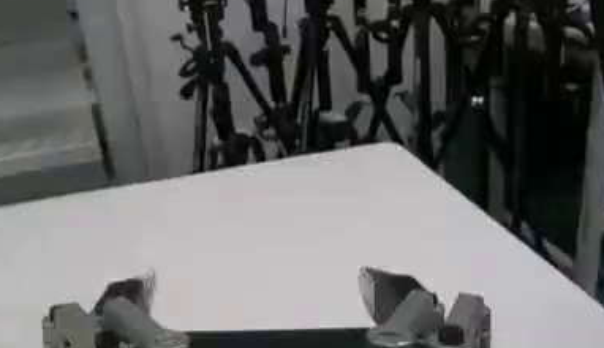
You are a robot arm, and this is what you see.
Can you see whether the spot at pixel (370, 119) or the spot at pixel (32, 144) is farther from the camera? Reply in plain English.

The spot at pixel (370, 119), by depth.

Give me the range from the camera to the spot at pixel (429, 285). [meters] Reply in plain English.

0.42 meters or so.

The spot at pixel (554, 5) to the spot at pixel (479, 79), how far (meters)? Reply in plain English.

They're about 0.22 meters apart.

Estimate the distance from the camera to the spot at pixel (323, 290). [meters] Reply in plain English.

0.43 meters.

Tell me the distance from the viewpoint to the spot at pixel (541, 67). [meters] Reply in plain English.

About 1.31 meters.

